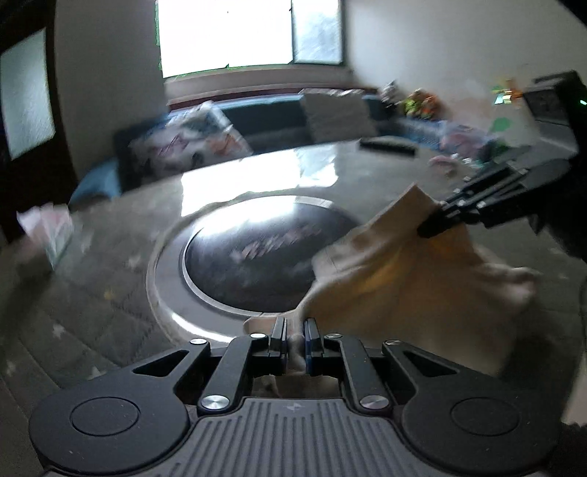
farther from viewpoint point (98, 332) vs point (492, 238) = point (492, 238)
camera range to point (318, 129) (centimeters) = 188.1
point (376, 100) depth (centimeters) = 206.8
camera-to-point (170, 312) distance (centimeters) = 23.8
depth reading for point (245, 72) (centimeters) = 209.6
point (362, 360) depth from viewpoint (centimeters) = 8.2
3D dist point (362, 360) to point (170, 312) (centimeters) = 21.1
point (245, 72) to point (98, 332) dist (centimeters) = 262.9
